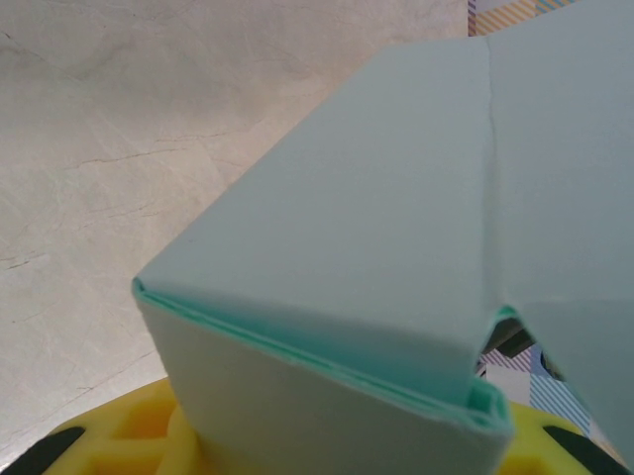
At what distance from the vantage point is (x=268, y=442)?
0.06m

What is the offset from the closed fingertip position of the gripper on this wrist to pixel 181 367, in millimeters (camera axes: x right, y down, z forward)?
(-21, -15, -33)

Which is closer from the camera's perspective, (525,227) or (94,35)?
(525,227)

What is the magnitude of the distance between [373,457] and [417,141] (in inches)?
2.22

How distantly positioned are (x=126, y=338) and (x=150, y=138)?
0.404ft

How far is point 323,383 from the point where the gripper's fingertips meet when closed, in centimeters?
4.4

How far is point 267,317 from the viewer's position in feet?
0.18

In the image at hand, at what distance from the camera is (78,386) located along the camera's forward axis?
21.5 centimetres

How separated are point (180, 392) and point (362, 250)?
0.04 meters

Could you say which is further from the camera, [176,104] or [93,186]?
[176,104]

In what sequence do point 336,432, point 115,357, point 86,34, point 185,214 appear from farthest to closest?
point 185,214, point 115,357, point 86,34, point 336,432

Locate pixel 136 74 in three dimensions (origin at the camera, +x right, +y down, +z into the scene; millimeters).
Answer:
(-104, -98, 229)

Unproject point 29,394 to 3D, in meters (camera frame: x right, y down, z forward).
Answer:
(-0.145, 0.080, 0.198)

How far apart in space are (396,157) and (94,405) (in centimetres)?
23.2

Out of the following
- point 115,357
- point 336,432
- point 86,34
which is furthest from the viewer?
point 115,357

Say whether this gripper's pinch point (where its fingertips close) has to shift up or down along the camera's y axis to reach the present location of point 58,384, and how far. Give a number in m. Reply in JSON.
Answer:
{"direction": "down", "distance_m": 0.043}

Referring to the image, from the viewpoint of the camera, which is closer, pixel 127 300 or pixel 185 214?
pixel 127 300

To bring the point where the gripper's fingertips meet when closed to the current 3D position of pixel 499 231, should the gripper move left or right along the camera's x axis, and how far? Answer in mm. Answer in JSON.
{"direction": "right", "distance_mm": 29}

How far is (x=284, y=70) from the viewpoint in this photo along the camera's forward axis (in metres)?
0.32

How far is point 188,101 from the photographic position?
0.837ft

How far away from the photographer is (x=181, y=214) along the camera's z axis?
256 millimetres

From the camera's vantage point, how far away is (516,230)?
2.41 inches

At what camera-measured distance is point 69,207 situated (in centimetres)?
20.7

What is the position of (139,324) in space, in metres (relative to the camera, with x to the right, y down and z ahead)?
(-0.106, 0.053, 0.239)

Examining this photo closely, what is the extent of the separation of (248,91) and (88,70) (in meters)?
0.11

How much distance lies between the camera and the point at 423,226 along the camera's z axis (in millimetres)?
62

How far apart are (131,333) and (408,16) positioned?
1.476ft
